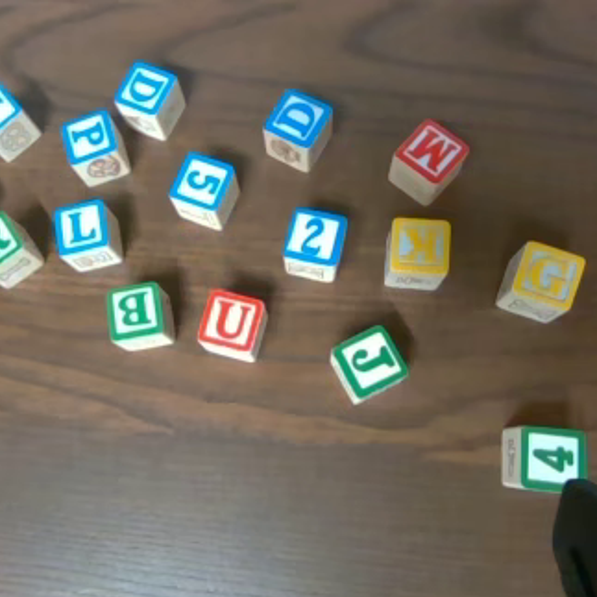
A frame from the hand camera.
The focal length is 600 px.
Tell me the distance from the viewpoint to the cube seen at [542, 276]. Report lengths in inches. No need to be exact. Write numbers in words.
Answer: twelve inches
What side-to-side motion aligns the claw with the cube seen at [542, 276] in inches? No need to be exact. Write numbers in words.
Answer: right six inches
